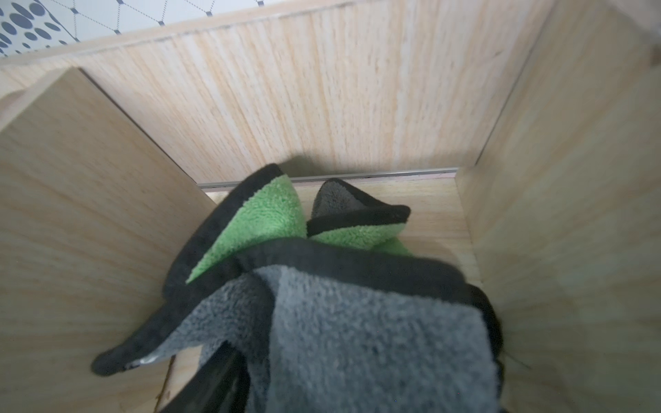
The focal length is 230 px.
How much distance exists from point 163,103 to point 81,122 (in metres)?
0.032

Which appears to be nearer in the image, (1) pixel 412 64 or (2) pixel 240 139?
(1) pixel 412 64

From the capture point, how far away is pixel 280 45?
8.9cm

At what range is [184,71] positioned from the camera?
0.098m

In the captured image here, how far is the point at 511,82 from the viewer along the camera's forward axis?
0.097 meters

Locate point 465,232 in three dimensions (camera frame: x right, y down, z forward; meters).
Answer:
(0.090, 0.018, 0.150)

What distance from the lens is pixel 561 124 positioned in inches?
2.95

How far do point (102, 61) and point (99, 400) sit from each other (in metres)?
0.140

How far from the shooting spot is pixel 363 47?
89 mm

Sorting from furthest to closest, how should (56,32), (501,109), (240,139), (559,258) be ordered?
(56,32) > (240,139) > (501,109) > (559,258)

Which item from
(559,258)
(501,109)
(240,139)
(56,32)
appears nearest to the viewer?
(559,258)

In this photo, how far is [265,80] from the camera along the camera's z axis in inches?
3.96

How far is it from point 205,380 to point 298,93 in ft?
0.341

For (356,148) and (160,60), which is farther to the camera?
(356,148)

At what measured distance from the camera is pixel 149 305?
0.421 feet

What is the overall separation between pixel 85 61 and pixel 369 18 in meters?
0.118

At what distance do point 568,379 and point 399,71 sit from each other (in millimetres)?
120

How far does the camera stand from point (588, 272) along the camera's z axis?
6.8cm

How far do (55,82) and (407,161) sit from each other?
0.165 meters

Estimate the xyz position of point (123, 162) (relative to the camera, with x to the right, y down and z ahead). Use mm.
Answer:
(-102, -19, 116)

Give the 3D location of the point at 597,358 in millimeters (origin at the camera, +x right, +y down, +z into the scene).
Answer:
(78, 42, 67)

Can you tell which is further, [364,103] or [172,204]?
[172,204]

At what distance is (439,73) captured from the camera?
0.313 feet
